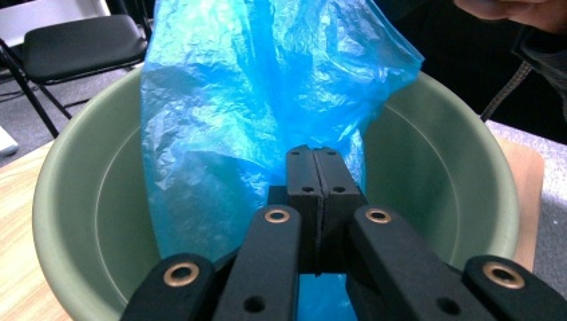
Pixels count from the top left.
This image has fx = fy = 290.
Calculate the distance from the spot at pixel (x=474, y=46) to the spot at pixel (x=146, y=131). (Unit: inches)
51.0
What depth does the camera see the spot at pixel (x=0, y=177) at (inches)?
14.8
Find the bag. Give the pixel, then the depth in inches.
(x=233, y=100), 5.5 in
